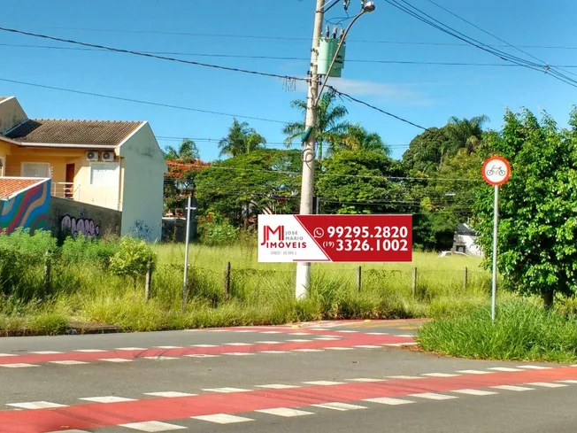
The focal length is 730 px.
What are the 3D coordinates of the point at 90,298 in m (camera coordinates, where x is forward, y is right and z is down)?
(17.97, -4.82, 2.01)

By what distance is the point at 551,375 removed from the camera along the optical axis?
10.6 m

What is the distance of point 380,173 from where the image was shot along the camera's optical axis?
55759mm

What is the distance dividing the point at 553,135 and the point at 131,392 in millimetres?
9424

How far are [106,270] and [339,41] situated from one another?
878cm

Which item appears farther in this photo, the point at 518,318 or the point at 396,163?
the point at 396,163

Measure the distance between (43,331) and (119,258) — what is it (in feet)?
13.7

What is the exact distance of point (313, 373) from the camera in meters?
10.3

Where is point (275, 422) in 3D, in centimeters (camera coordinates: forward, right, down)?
(688, -12, 194)

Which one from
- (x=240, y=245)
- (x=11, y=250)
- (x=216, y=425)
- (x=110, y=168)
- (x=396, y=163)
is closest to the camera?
(x=216, y=425)

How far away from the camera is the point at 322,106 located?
157 ft

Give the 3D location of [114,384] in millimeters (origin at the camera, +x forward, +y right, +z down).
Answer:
(8866, -2094, 2027)

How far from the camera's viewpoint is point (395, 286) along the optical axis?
76.4 ft

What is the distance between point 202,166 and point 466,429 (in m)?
55.7

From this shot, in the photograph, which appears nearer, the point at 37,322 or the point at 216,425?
the point at 216,425

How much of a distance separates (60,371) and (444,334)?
6.47 metres

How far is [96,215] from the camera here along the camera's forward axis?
119ft

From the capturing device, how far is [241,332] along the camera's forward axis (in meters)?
15.9

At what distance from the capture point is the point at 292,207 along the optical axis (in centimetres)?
5627

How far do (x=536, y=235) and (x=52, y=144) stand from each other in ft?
103

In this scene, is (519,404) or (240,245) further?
(240,245)

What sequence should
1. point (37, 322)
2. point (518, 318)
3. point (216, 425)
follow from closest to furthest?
1. point (216, 425)
2. point (518, 318)
3. point (37, 322)

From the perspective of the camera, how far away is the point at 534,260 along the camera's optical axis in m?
13.7
